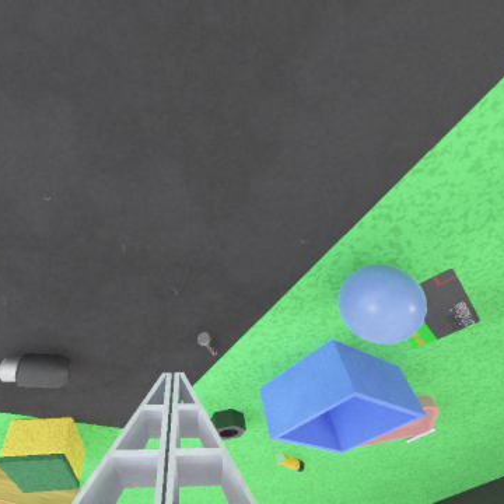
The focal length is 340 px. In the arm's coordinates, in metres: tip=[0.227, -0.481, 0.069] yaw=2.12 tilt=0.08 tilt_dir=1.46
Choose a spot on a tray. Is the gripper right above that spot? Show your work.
Tray: at (331, 387)
Where the gripper would land: (172, 238)
Gap right in the picture: about 0.113 m
Gap up in the picture: about -0.127 m
Picture right, in the arm's axes = (cos(yaw), sin(yaw)) = (cos(2.12), sin(2.12)) = (-0.522, 0.853)
Picture up, in the arm's axes = (-sin(yaw), cos(yaw)) = (-0.853, -0.522)
Move = gap right * picture right + gap up * picture up = 0.113 * (-0.522, 0.853) + (-0.127) * (-0.853, -0.522) = (0.049, 0.163) m
Goal = tip + move = (0.227, -0.481) + (0.049, 0.163) = (0.276, -0.318) m
Length of the move = sqrt(0.049^2 + 0.163^2) = 0.170 m
Lined up (within 0.02 m)? 0.170 >= 0.02, so no
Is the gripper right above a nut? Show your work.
Nut: at (228, 422)
Where the gripper would land: (172, 238)
Gap right in the picture: about 0.042 m
Gap up in the picture: about -0.226 m
Picture right, in the arm's axes = (cos(yaw), sin(yaw)) = (cos(2.12), sin(2.12)) = (-0.522, 0.853)
Picture up, in the arm's axes = (-sin(yaw), cos(yaw)) = (-0.853, -0.522)
Move = gap right * picture right + gap up * picture up = 0.042 * (-0.522, 0.853) + (-0.226) * (-0.853, -0.522) = (0.171, 0.154) m
Goal = tip + move = (0.227, -0.481) + (0.171, 0.154) = (0.398, -0.327) m
Length of the move = sqrt(0.171^2 + 0.154^2) = 0.230 m
Lined up (within 0.02 m)? 0.230 >= 0.02, so no
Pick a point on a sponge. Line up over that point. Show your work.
Sponge: at (42, 454)
Where the gripper would land: (172, 238)
Gap right in the picture: about -0.128 m
Gap up in the picture: about -0.211 m
Picture right, in the arm's axes = (cos(yaw), sin(yaw)) = (cos(2.12), sin(2.12)) = (-0.522, 0.853)
Picture up, in the arm's axes = (-sin(yaw), cos(yaw)) = (-0.853, -0.522)
Move = gap right * picture right + gap up * picture up = -0.128 * (-0.522, 0.853) + (-0.211) * (-0.853, -0.522) = (0.247, 0.001) m
Goal = tip + move = (0.227, -0.481) + (0.247, 0.001) = (0.474, -0.480) m
Length of the move = sqrt(0.247^2 + 0.001^2) = 0.247 m
Lined up before the move (within 0.02 m)? 0.247 >= 0.02, so no
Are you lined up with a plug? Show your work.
Plug: at (37, 370)
Where the gripper would land: (172, 238)
Gap right in the picture: about -0.101 m
Gap up in the picture: about -0.099 m
Picture right, in the arm's axes = (cos(yaw), sin(yaw)) = (cos(2.12), sin(2.12)) = (-0.522, 0.853)
Picture up, in the arm's axes = (-sin(yaw), cos(yaw)) = (-0.853, -0.522)
Move = gap right * picture right + gap up * picture up = -0.101 * (-0.522, 0.853) + (-0.099) * (-0.853, -0.522) = (0.137, -0.034) m
Goal = tip + move = (0.227, -0.481) + (0.137, -0.034) = (0.364, -0.515) m
Length of the move = sqrt(0.137^2 + (-0.034)^2) = 0.141 m
Lined up (within 0.02 m)? 0.141 >= 0.02, so no
